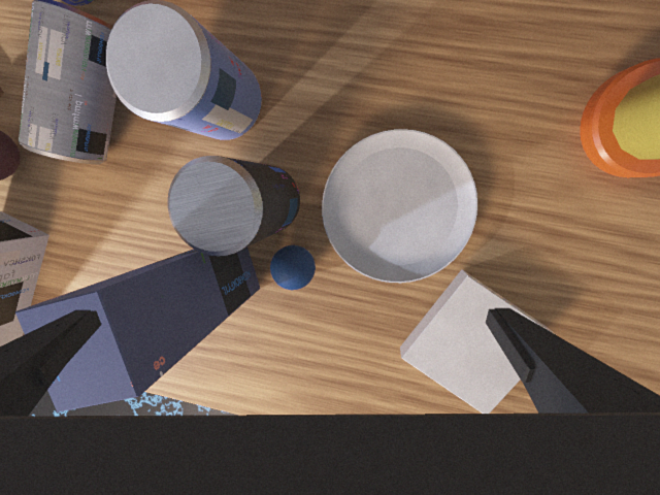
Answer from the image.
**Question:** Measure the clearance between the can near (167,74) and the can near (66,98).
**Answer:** 6 cm

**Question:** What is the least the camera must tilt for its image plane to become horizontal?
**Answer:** 13 deg

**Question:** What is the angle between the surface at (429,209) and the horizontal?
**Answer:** 0 deg

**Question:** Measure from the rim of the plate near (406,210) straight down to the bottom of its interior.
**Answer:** 1 cm

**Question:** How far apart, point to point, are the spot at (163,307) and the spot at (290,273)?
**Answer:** 12 cm

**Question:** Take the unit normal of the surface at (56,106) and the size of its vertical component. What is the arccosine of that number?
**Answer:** 27 deg

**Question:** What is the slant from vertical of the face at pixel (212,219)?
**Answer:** 90 deg

